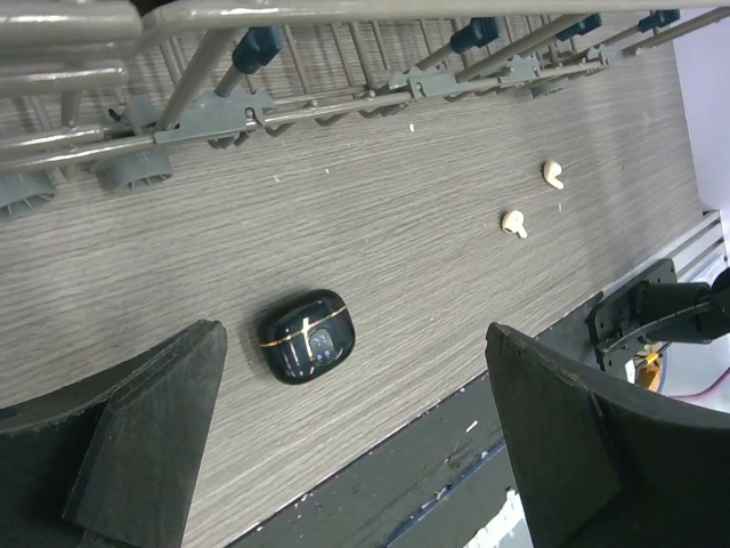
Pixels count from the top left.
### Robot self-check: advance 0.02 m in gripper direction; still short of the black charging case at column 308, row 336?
Yes.

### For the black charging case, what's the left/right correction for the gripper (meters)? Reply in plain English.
Approximately 0.026 m to the left.

